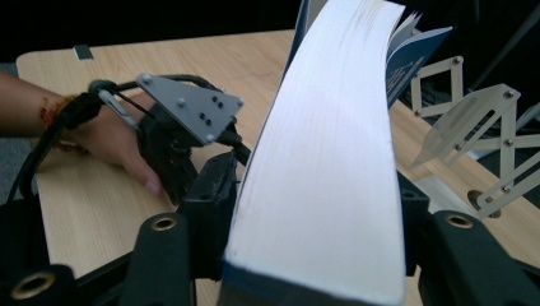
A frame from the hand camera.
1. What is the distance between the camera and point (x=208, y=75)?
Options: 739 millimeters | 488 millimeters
488 millimeters
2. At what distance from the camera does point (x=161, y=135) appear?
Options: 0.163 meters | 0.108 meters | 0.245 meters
0.245 meters
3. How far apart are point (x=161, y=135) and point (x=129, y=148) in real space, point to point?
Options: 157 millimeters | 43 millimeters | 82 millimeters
43 millimeters
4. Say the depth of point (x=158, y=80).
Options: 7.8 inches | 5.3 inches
7.8 inches
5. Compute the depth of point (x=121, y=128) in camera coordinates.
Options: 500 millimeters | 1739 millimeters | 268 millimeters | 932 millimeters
268 millimeters
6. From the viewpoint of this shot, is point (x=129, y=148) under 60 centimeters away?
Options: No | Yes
Yes
